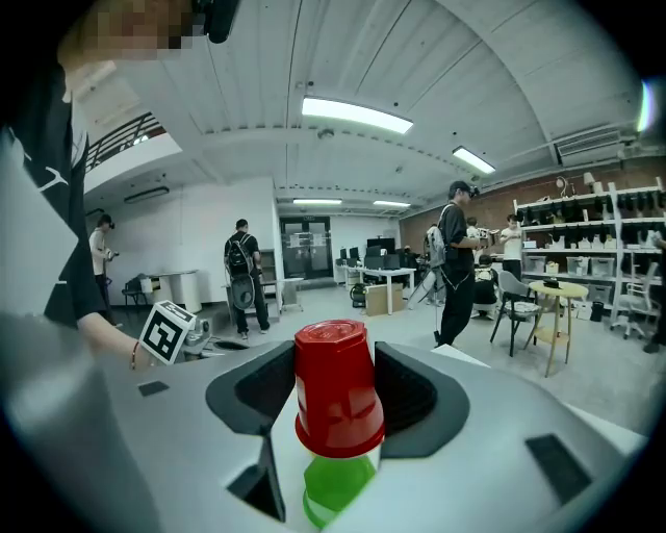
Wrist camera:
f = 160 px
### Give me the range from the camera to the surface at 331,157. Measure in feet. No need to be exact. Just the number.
8

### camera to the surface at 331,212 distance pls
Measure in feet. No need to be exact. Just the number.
16

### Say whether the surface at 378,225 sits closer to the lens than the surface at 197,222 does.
no

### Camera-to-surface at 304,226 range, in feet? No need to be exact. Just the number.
16

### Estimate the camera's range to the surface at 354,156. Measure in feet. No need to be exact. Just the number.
8

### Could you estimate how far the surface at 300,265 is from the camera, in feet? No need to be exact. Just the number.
16

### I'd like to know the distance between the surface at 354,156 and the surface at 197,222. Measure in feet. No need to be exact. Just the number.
11

